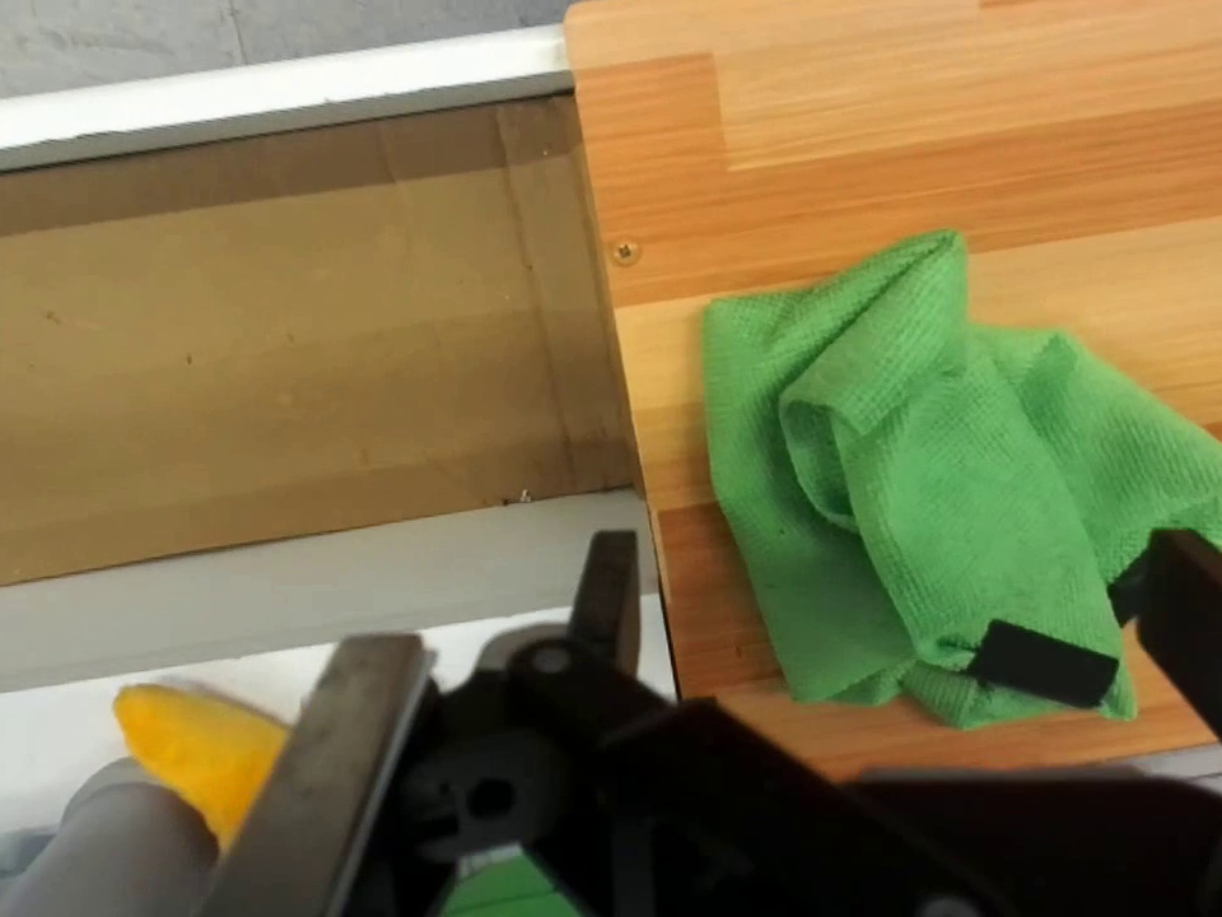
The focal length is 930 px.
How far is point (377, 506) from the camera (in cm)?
37.6
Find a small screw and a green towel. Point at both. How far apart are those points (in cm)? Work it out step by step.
Small screw: at (550, 660), depth ≈ 11.2 cm
Green towel: at (951, 469), depth ≈ 21.2 cm
Gap in the image plane ≈ 7.4 cm
Depth gap = 21.2 − 11.2 = 10.0 cm
Total distance = √(gap in the image plane² + depth gap²) = √(7.4² + 10.0²) = 12.4 cm
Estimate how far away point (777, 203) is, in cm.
24.0
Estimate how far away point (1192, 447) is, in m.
0.238
